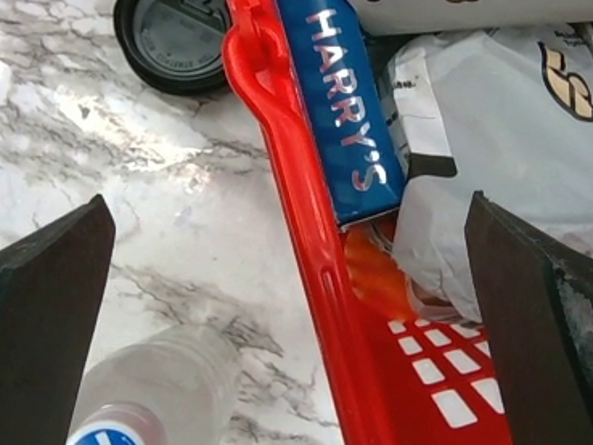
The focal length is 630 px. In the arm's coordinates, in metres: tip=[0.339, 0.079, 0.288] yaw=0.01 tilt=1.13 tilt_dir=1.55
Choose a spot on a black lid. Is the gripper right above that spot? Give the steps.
Black lid: at (171, 16)
Going straight down, the gripper lands at: (284, 236)
Error right in the image ≈ -0.072 m
Error up in the image ≈ 0.162 m
Image right, in the arm's axes = (cos(yaw), sin(yaw)) = (cos(0.01), sin(0.01)) = (1.000, 0.010)
Image up, in the arm's axes = (-sin(yaw), cos(yaw)) = (-0.010, 1.000)
Move = error right × image right + error up × image up = -0.072 × (1.000, 0.010) + 0.162 × (-0.010, 1.000) = (-0.074, 0.161) m
New position = tip + move = (0.339, 0.079) + (-0.074, 0.161) = (0.265, 0.240) m
Length of the move = √((-0.074)² + 0.161²) = 0.177 m
Lined up (within 0.02 m)? 0.177 ≥ 0.02, so no
